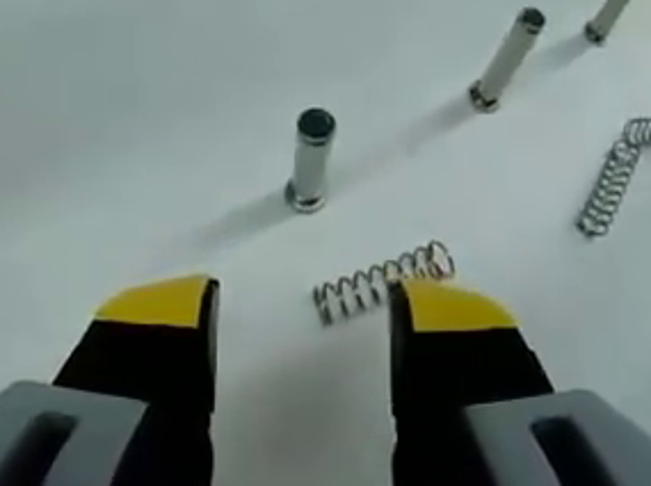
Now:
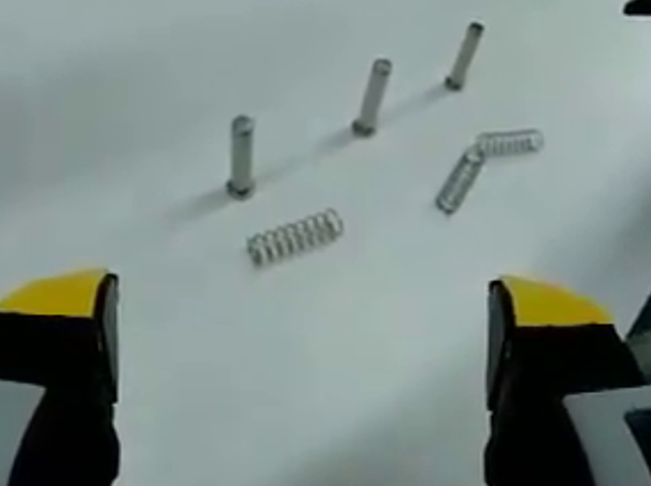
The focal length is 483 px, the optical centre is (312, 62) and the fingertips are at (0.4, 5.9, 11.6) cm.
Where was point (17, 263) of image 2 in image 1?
[33, 283]
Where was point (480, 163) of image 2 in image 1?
[632, 161]
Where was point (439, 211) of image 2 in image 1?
[580, 235]
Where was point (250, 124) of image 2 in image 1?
[327, 123]
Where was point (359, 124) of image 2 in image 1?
[479, 92]
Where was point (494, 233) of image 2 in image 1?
[644, 272]
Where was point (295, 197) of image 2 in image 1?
[385, 212]
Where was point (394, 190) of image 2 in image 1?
[520, 200]
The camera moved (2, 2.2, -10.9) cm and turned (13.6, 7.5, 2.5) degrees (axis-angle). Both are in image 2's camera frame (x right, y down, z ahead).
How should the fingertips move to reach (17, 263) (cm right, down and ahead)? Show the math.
Same point in image 1: (33, 283)
Lens distortion: too large to triangulate
Depth ≈ 21.3 cm
Right of the camera ≈ -16.2 cm
Down from the camera ≈ 11.1 cm
From the fingertips = (right, down, depth) − fingertips = (-16.2, 11.1, 21.3) − (0.4, 5.9, 11.6) = (-16.6, 5.2, 9.7) cm
Between the fingers? no
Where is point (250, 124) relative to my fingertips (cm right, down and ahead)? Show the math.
Same point in image 1: (327, 123)
Lens distortion: small
With the camera's turn undone = (327, 123) rotated by (-13.6, -7.5, -2.5) degrees = (268, 247)
Disparity in y = 247 − 124 = 123 px
Pixels from centre = 247 − 62 = 185 px
Depth = (focal length × move down − pixels from centre × move ahead) ÷ disparity = (483 × 2.2 − 185 × (-10.9)) ÷ 123 = (1062.6 − (-2016.5)) ÷ 123 = 3079.1 ÷ 123 = 25.0 cm
Right of the camera = (x − centre x) × depth ÷ focal length = (250 − 312) × 25.0 ÷ 483 = -3.2 cm
Down from the camera = (y − centre y) × depth ÷ focal length = (124 − 62) × 25.0 ÷ 483 = 3.2 cm
From the fingertips = (right, down, depth) − fingertips = (-3.2, 3.2, 25.0) − (0.4, 5.9, 11.6) = (-3.6, -2.7, 13.4) cm
Between the fingers? no
